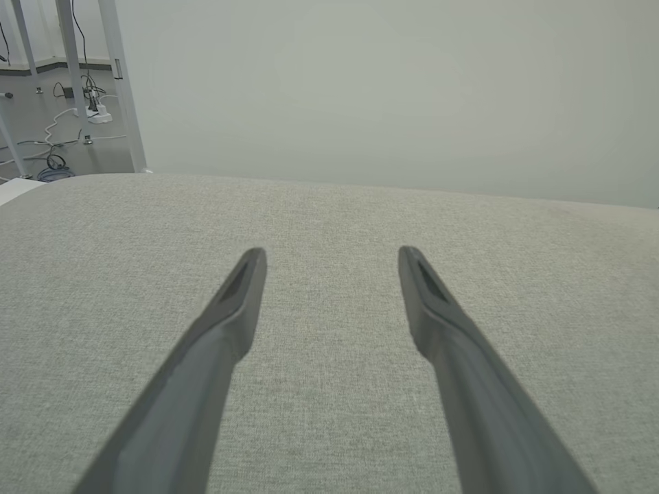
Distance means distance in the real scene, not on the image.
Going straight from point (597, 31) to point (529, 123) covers 17.2 cm.
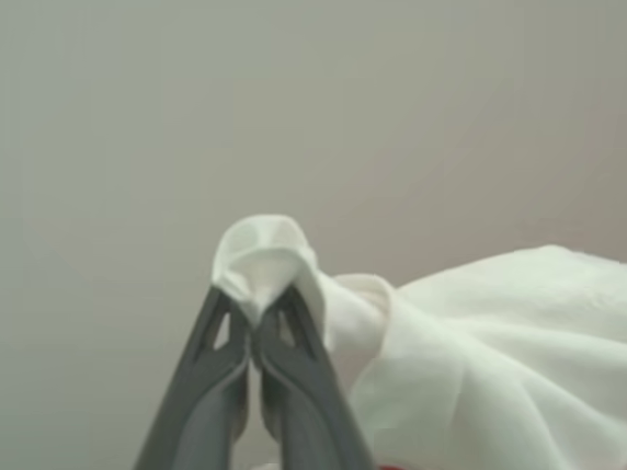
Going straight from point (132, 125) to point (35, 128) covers 6.3 cm.
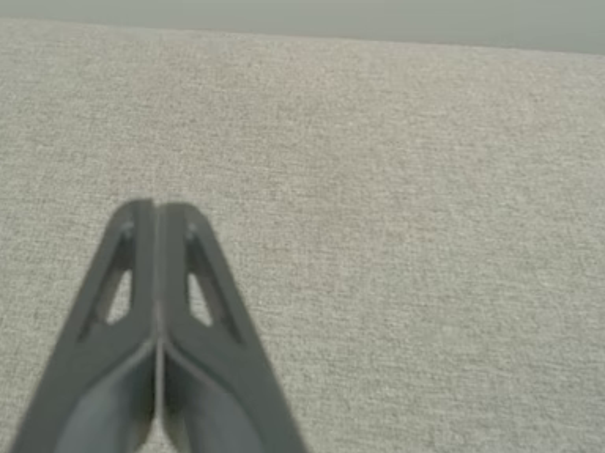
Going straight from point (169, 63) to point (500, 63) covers 19.9 cm.
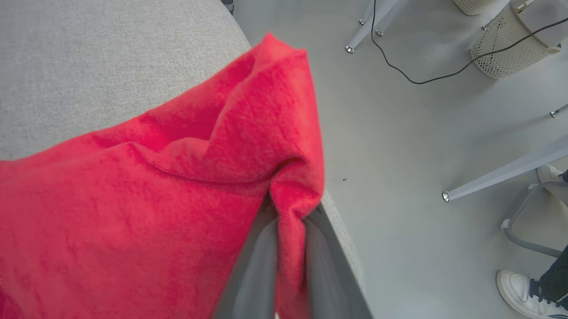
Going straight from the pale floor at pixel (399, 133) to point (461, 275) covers 53.1 cm.
